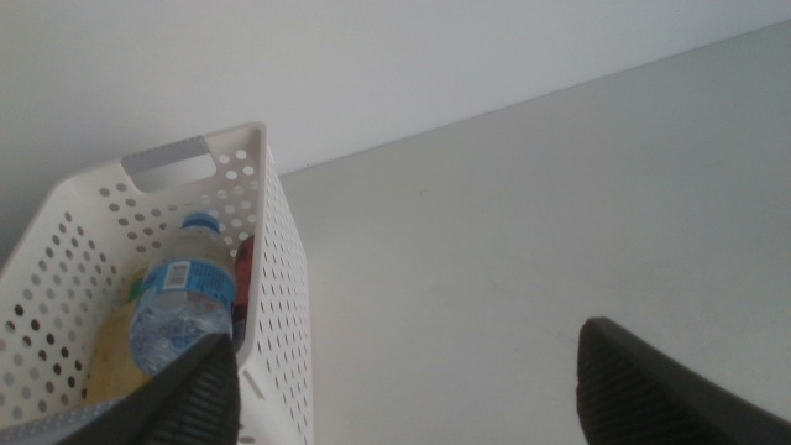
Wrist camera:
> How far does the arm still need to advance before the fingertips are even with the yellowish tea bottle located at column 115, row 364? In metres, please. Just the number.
0.265
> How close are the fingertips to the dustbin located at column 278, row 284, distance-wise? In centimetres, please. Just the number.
27.2
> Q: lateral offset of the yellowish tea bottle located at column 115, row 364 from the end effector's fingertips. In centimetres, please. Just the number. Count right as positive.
-22.0
